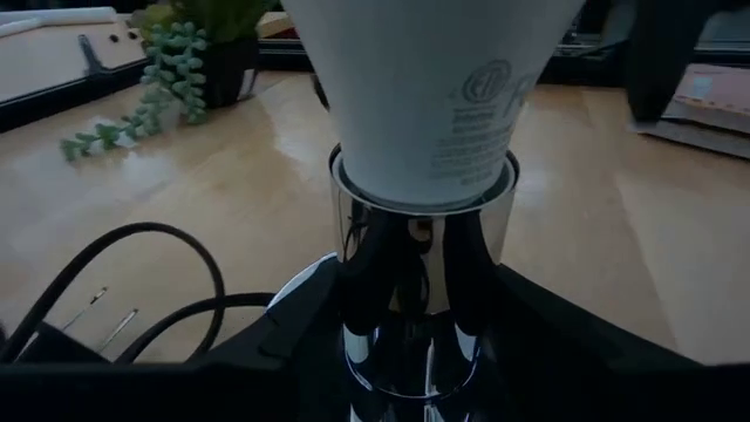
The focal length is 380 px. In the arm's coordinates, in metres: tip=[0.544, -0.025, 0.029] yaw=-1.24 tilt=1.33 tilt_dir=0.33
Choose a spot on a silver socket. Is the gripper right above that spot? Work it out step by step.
Silver socket: pixel (410, 252)
Spot straight below the gripper: (407, 372)
Gap right in the picture: about -0.003 m
Gap up in the picture: about -0.019 m, ignoring height (the point only appears above the landing spot because of the viewpoint)
Picture right, in the arm's axes = (cos(yaw), sin(yaw)) = (cos(-1.24), sin(-1.24)) = (0.325, -0.946)
Picture up, in the arm's axes = (-sin(yaw), cos(yaw)) = (0.946, 0.325)
Move = gap right * picture right + gap up * picture up = -0.003 * (0.325, -0.946) + (-0.019) * (0.946, 0.325) = (-0.019, -0.003) m
New position = tip + move = (0.544, -0.025) + (-0.019, -0.003) = (0.525, -0.028) m
Distance to move = sqrt((-0.019)^2 + (-0.003)^2) = 0.019 m
Lined up (within 0.02 m)? 0.019 < 0.02, so yes
